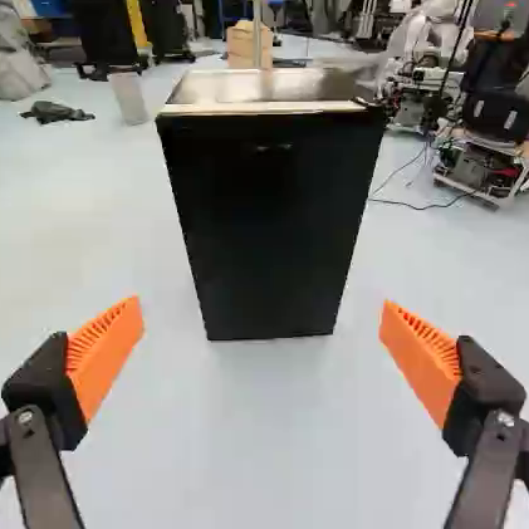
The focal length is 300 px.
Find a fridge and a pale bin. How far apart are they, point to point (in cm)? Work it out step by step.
Fridge: at (268, 220), depth ≈ 74.2 cm
Pale bin: at (131, 99), depth ≈ 262.0 cm
Gap in the image plane ≈ 166.9 cm
Depth gap = 262.0 - 74.2 = 187.8 cm
Distance = √(gap in the image plane² + depth gap²) = √(166.9² + 187.8²) = 251.2 cm
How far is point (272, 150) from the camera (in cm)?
62.6
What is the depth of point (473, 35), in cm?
209.7
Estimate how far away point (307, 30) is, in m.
7.324
